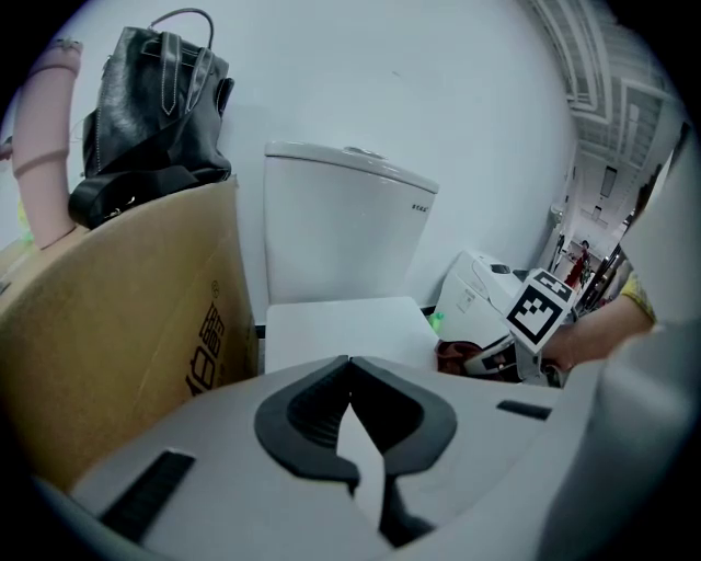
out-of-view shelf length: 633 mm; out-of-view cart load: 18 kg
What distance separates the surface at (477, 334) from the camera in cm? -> 62.6
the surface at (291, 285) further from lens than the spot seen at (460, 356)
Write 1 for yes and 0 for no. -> 1
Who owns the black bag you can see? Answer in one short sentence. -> I can't tell who owns the bag from the photo.
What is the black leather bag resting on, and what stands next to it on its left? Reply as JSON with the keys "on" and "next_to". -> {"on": "brown box", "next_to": "pink tumbler"}
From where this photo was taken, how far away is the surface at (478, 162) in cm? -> 52.7
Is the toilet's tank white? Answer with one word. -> Yes
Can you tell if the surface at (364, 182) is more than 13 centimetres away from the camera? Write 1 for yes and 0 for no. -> 1
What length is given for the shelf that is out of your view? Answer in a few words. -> 633 mm
